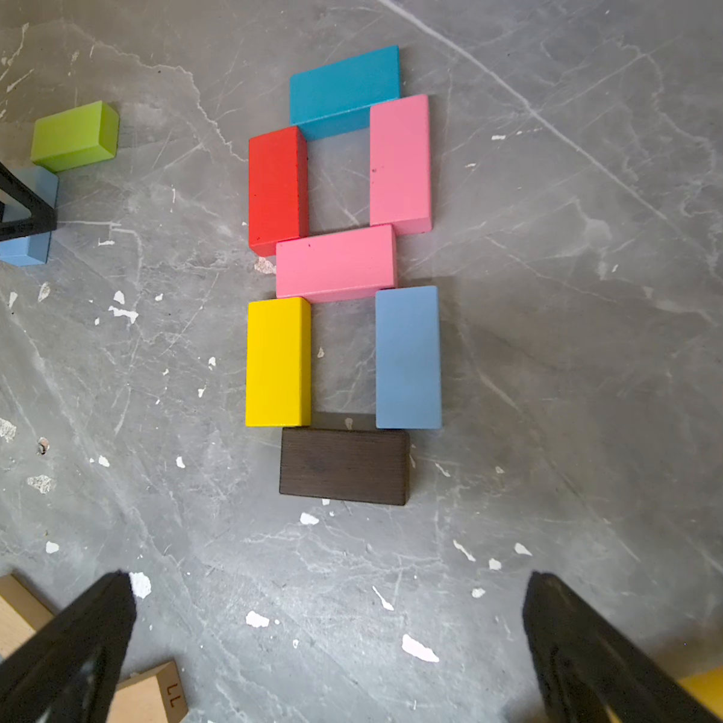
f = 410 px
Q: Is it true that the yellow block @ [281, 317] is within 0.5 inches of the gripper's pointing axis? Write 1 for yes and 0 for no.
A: 0
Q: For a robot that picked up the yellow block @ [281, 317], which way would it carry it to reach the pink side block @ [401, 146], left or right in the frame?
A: right
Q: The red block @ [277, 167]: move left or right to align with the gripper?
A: right
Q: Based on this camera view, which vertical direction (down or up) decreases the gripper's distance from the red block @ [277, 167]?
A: up
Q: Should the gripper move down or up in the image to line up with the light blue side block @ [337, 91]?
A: up
